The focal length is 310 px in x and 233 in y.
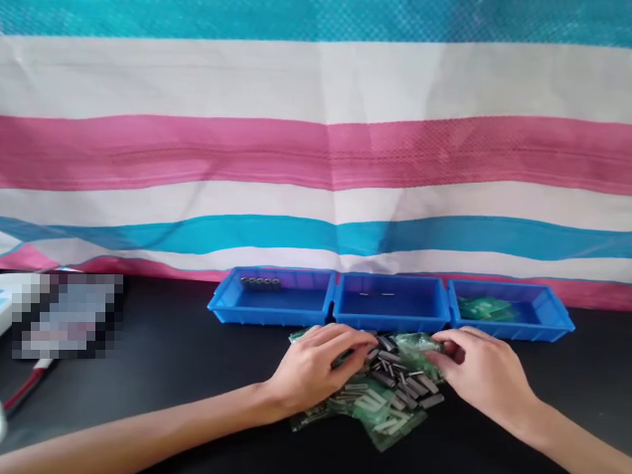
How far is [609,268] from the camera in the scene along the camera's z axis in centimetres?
35.6

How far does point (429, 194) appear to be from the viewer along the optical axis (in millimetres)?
302

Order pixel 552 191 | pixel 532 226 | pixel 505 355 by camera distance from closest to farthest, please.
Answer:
1. pixel 505 355
2. pixel 552 191
3. pixel 532 226

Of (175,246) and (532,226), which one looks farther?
(175,246)

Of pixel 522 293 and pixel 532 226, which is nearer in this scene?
pixel 532 226

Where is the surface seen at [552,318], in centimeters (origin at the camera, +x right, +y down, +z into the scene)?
(31.5, 14.1, 35.4)

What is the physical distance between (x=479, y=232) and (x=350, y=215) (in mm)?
162

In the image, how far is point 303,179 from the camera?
29.2 centimetres

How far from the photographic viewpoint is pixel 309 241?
0.38 metres

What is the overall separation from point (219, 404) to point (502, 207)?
0.38m

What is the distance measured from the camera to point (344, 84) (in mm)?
216

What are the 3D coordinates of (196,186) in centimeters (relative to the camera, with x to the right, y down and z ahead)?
(-10.9, -6.2, 32.7)

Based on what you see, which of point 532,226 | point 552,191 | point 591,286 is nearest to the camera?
point 552,191

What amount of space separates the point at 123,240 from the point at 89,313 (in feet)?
0.63

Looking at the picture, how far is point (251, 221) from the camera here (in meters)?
0.36

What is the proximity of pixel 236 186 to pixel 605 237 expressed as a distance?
1.360 ft

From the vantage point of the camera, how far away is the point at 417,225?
0.35 metres

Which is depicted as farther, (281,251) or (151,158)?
(281,251)

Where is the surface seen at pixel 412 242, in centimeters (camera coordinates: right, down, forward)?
(12.1, 0.8, 37.7)

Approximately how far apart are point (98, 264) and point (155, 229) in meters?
0.21

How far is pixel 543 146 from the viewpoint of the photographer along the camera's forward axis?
0.26 meters

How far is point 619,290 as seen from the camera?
38.1 centimetres

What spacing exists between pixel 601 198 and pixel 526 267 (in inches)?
6.28
